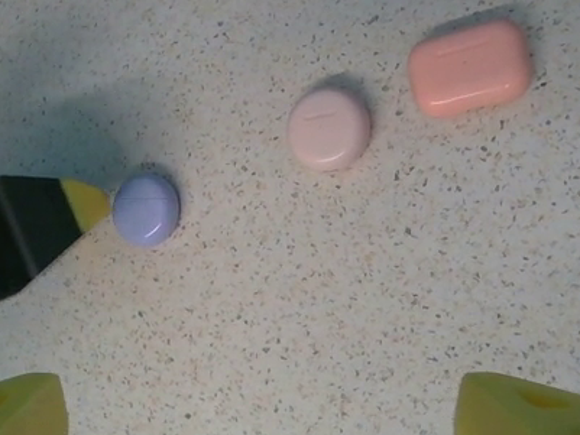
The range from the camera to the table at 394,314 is 32 cm.
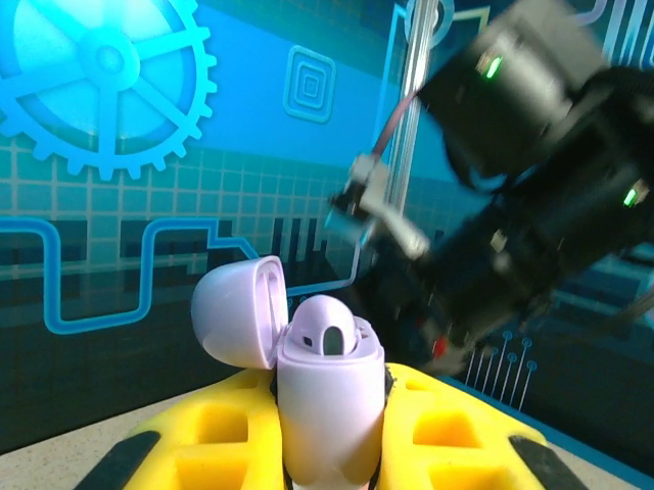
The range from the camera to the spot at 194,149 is 58 cm.
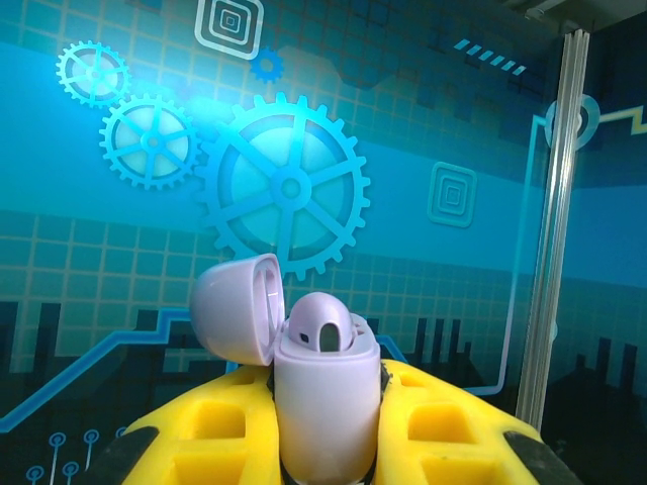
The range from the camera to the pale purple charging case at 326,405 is 7 cm.
